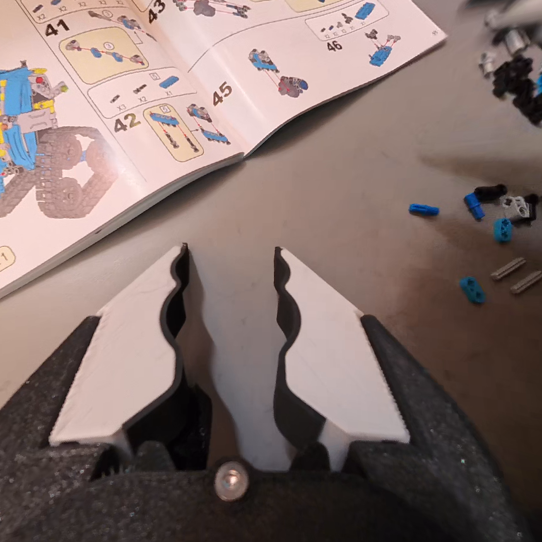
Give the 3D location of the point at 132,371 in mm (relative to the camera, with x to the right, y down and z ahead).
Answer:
(-34, 24, 71)

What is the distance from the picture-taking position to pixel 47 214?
0.423ft

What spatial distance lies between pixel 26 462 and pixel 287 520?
0.156 ft

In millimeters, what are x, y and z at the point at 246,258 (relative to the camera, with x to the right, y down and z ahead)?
(-14, -6, 159)

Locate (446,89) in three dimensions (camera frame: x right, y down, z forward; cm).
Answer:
(11.6, -12.2, 22.9)

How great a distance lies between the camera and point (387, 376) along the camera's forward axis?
7.7 centimetres

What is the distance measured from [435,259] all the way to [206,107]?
15.3 centimetres

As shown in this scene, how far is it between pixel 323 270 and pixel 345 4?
0.188m

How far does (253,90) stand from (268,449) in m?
0.180

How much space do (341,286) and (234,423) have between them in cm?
8.6

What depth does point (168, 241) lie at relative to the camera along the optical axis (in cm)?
15.0

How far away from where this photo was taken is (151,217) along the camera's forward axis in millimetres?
151

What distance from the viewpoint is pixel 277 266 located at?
132mm

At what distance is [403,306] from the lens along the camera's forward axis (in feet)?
0.577

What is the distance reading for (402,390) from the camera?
0.245ft

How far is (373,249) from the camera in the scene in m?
0.180

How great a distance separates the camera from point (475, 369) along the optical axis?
0.581 ft
